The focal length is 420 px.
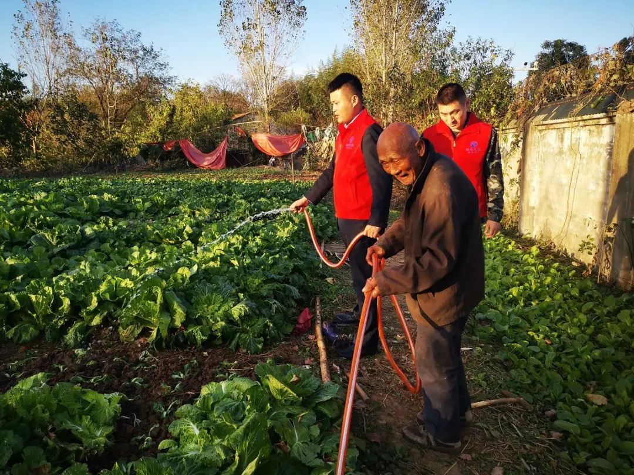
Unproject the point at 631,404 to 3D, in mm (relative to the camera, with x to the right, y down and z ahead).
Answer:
(2182, 1159, 2912)

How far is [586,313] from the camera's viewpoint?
4.55 m

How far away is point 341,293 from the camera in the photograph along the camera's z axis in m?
5.43

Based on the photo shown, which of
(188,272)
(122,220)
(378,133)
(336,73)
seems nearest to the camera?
(378,133)

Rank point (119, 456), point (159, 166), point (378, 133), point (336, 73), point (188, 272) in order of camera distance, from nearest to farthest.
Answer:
point (119, 456) → point (378, 133) → point (188, 272) → point (159, 166) → point (336, 73)

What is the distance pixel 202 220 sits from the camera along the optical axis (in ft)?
28.9

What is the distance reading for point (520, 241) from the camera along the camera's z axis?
775 centimetres

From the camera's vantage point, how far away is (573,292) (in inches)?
193

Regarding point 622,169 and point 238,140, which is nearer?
point 622,169

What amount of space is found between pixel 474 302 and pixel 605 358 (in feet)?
6.93

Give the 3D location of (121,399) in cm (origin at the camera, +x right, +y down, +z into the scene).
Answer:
(-128, 107, 276)

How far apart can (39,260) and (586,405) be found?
591 centimetres

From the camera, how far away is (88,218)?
27.5ft

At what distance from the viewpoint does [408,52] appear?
76.8ft

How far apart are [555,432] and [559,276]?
3.16 metres

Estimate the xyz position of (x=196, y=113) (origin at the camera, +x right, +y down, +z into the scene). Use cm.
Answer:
(-862, -887, 2998)

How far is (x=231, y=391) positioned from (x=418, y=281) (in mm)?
1310

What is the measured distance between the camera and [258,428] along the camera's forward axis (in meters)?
2.04

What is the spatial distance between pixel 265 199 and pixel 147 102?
2673cm

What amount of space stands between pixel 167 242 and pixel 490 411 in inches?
208

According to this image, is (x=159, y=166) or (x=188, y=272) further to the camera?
(x=159, y=166)

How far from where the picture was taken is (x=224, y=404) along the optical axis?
2365mm

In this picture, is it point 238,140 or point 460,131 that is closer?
point 460,131
